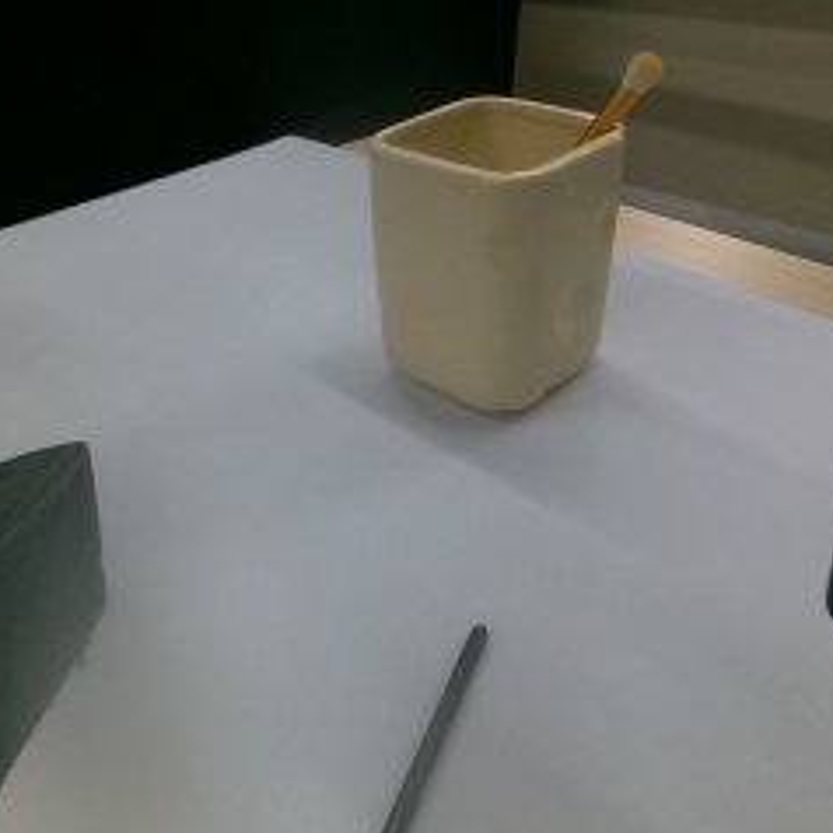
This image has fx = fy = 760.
Operator: Does the cup measure less than 200 millimetres from side to side?
Robot: yes
Operator: Work out how long the cup is. (Unit: millimetres) Answer in a sentence.
Robot: I'd guess 138 millimetres.
